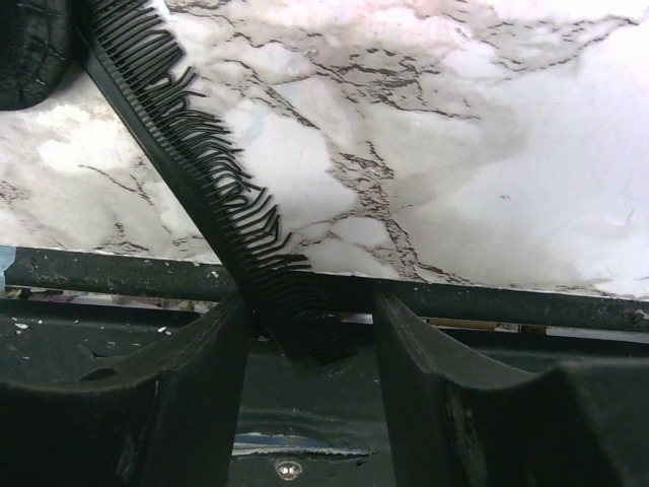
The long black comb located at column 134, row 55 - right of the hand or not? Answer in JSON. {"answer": false}
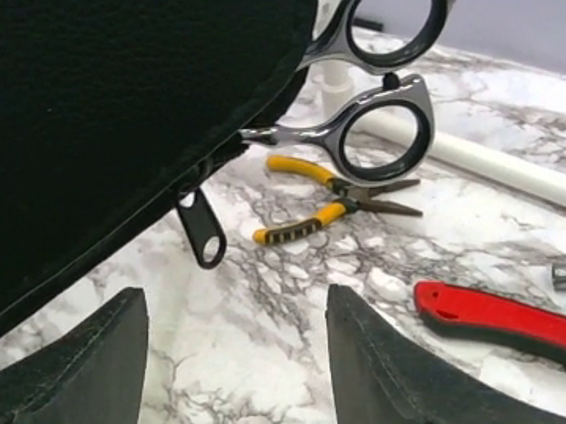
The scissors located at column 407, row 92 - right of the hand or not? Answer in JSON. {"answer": true}
